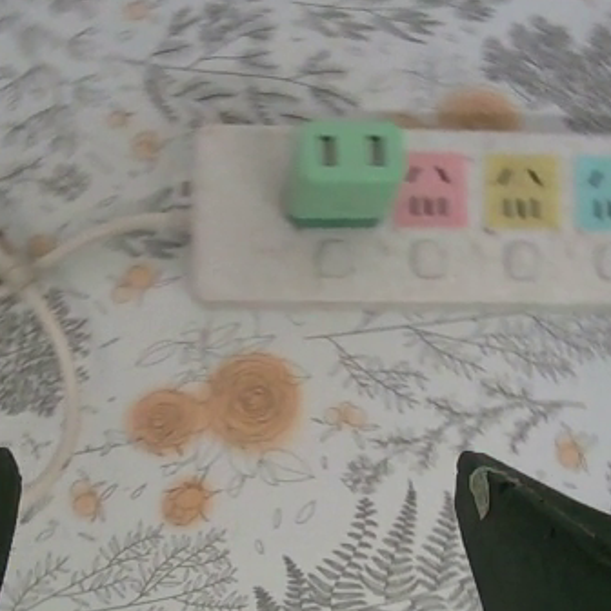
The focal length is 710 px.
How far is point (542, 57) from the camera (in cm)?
35.1
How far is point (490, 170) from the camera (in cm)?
31.4
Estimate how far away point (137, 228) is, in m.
0.334
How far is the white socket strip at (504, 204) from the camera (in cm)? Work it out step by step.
Real size ~ 7.8 cm
Edges: (502, 305), (507, 132)
Apparent size = sqrt((507 - 502)**2 + (305 - 132)**2) = 173 px
Distance = focal length * real size / apparent size = 710 * 7.8 / 173 = 32.0 cm
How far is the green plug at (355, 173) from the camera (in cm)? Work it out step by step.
Real size ~ 4.2 cm
Edges: (291, 173), (404, 173)
Apparent size = 404 - 291 = 113 px
Distance = focal length * real size / apparent size = 710 * 4.2 / 113 = 26.4 cm
